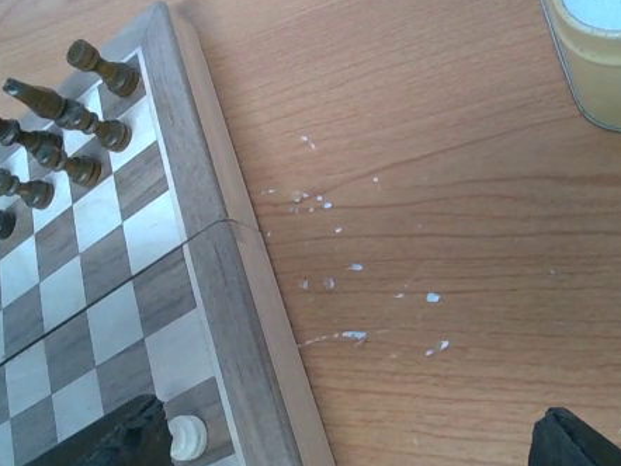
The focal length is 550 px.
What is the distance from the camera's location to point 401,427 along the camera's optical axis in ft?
0.637

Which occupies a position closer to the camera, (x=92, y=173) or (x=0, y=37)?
(x=92, y=173)

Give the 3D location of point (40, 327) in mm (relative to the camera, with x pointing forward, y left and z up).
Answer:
(275, 131, -46)

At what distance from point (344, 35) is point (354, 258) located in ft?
0.349

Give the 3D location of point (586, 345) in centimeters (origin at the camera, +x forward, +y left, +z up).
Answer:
(16.9, -8.8, -3.6)

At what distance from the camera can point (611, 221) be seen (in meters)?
0.174

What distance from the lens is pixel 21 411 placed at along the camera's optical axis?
0.266 m

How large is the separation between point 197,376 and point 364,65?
14.9 centimetres

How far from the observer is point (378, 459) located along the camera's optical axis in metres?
0.195

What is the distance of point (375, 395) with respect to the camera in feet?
0.663

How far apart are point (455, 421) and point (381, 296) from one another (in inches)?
2.09

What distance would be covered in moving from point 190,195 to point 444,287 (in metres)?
0.116

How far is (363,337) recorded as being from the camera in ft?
0.692

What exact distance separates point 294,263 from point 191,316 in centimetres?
4.7

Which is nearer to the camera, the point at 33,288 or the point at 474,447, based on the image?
the point at 474,447

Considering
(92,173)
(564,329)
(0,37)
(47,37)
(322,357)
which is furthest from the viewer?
(0,37)

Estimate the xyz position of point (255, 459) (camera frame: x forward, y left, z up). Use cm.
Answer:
(19.4, 1.9, -8.0)

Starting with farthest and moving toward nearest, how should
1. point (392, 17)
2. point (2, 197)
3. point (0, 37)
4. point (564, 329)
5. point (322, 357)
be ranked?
point (0, 37) → point (2, 197) → point (392, 17) → point (322, 357) → point (564, 329)

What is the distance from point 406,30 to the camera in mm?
236

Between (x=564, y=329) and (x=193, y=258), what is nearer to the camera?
(x=564, y=329)

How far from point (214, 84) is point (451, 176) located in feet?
0.474

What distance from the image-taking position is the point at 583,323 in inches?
6.72

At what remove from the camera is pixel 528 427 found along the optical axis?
0.563 feet
